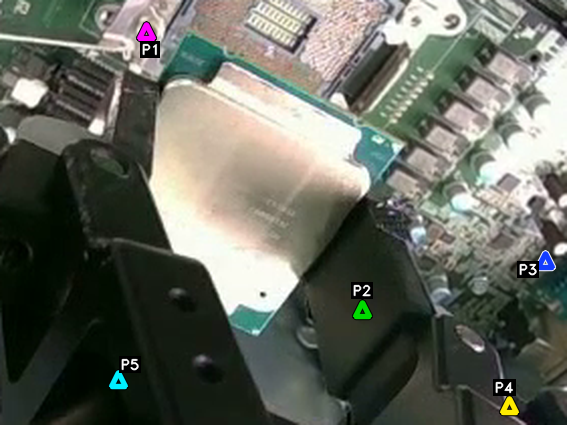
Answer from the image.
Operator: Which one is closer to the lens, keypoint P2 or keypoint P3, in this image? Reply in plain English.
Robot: Keypoint P2 is closest.
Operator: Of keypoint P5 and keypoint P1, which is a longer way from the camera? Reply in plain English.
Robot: Keypoint P1 is further away.
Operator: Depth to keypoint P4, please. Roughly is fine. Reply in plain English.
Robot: Maybe 0.12 m.
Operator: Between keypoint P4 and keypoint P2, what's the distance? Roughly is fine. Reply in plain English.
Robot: About 0.03 m.
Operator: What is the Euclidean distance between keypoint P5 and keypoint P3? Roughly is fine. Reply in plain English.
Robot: approx 0.27 m
